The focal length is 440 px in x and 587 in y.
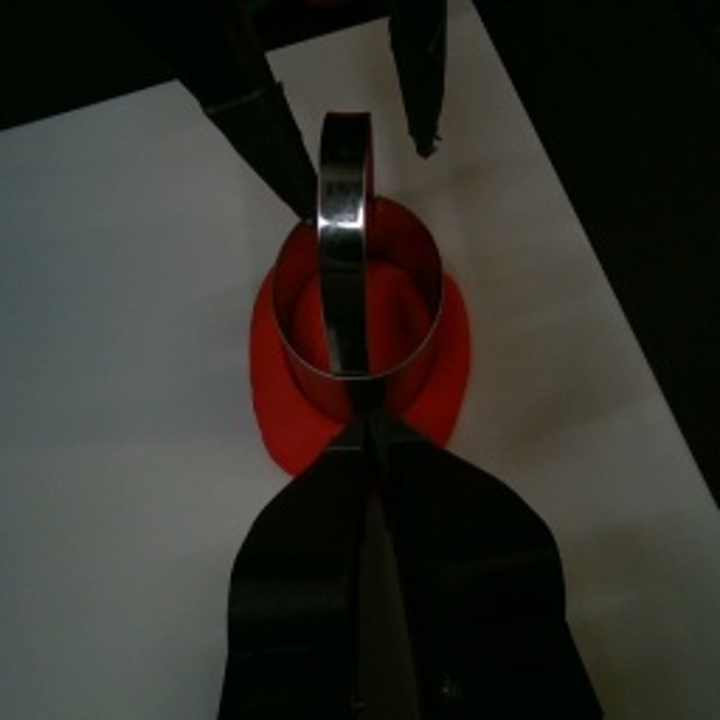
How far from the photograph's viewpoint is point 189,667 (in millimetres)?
138

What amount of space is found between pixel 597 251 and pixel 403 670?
0.144 meters

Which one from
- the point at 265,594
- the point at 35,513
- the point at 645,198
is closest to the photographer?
the point at 265,594

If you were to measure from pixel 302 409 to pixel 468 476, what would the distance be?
0.229 ft

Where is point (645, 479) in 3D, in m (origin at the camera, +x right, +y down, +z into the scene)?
(0.098, 0.031, 0.149)

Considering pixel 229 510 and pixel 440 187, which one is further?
pixel 440 187

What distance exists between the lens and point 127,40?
0.831 feet

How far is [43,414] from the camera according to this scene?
6.81 inches

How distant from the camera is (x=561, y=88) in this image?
21.5 cm

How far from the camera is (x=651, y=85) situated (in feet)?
0.696

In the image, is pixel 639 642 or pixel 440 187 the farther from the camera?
pixel 440 187

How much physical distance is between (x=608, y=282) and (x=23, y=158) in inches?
11.17

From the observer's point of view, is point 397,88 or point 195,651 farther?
point 397,88

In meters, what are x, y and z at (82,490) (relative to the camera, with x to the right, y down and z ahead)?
(-0.102, 0.036, 0.161)

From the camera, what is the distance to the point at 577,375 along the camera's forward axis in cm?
16.3

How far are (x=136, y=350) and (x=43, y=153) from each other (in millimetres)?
115

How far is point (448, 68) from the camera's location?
0.225 meters

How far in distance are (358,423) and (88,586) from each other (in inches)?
4.09

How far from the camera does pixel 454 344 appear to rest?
0.506 ft

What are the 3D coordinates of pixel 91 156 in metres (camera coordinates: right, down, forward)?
(-0.137, -0.078, 0.221)

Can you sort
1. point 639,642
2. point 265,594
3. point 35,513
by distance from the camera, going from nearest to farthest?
point 265,594
point 639,642
point 35,513

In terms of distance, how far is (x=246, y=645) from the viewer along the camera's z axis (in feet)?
0.228

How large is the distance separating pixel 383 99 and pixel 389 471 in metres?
0.159
